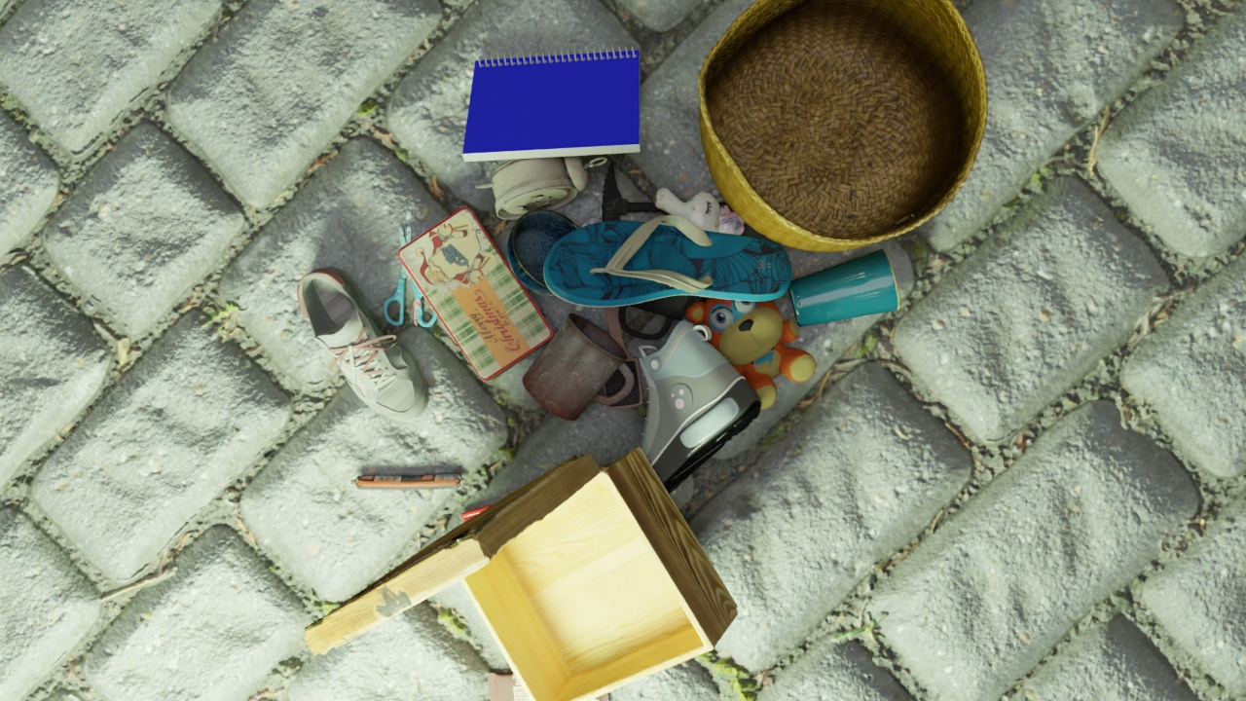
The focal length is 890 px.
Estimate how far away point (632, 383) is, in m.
1.141
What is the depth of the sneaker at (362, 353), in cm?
113.8
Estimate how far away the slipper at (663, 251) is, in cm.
104.4
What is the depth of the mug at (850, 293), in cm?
109.7
